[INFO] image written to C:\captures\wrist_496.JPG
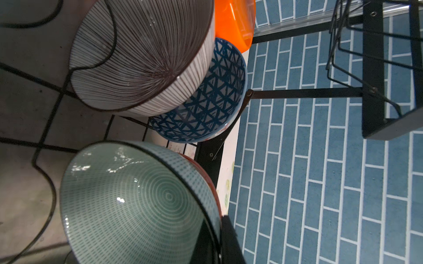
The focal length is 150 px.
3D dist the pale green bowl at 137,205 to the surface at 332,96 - 24.2 centimeters
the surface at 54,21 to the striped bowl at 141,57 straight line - 6.0 centimeters
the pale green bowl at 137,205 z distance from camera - 13.1 centimeters
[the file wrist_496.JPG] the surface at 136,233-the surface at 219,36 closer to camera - The surface at 136,233
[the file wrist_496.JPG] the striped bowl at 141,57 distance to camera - 14.4 centimeters
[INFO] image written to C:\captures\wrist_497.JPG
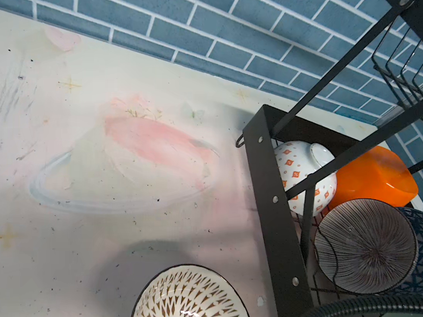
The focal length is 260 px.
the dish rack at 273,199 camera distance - 34.2 centimeters
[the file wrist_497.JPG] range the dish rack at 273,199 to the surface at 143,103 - 23.7 centimeters
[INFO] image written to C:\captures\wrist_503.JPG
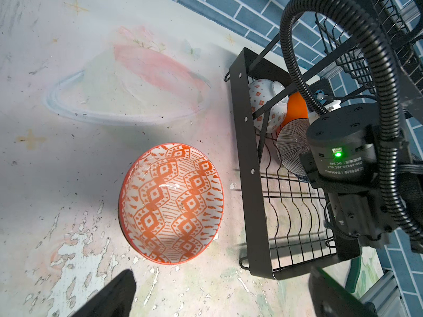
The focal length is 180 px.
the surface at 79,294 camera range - 19.4 centimeters
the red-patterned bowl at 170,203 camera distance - 23.0 centimeters
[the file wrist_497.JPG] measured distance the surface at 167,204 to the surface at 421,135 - 76.1 centimeters
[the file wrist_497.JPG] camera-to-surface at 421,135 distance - 79.0 centimeters
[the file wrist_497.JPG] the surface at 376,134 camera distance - 26.2 centimeters
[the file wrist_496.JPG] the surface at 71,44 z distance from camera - 12.9 centimeters
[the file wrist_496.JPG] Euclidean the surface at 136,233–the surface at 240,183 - 44.7 centimeters
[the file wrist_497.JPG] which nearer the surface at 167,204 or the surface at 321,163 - The surface at 167,204
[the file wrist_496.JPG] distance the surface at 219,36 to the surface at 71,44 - 13.7 centimeters
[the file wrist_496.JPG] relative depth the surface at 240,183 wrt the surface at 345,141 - 12.4 centimeters
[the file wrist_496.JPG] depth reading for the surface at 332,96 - 18.1 centimeters
